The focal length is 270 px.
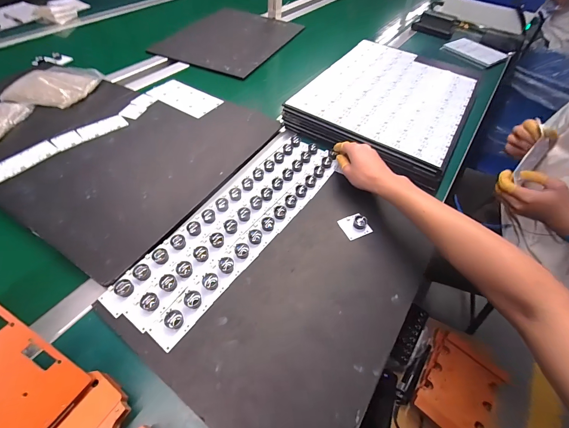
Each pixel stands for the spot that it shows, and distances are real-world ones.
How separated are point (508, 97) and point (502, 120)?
10.6 cm

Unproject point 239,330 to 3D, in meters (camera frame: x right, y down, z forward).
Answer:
(-0.061, 0.157, 0.365)

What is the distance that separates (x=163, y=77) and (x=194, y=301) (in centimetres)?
68.6

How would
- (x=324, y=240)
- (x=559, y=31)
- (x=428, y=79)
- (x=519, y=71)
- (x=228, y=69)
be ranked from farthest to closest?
(x=559, y=31), (x=519, y=71), (x=228, y=69), (x=428, y=79), (x=324, y=240)

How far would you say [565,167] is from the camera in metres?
0.601

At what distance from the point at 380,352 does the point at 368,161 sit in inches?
11.90

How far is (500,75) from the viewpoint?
87.8cm

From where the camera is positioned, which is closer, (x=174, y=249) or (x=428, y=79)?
(x=174, y=249)

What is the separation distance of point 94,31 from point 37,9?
0.199 metres

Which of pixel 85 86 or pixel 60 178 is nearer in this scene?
pixel 60 178

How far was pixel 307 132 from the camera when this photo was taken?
61.8 centimetres

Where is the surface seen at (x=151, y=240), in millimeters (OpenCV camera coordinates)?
(-215, 43, 437)

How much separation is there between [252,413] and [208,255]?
218 mm

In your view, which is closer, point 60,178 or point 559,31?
point 60,178

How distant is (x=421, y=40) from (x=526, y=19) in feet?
1.224

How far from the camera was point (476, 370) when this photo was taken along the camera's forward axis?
78.5 cm

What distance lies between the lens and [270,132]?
616mm

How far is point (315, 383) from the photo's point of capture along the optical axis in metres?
0.333

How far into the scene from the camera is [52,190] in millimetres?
475

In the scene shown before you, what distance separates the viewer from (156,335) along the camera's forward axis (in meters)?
0.356

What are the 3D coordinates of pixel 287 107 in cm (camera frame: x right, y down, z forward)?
(0.7, -24.2, 62.1)

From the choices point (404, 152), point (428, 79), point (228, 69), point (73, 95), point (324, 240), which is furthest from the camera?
point (228, 69)

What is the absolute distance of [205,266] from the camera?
0.420m
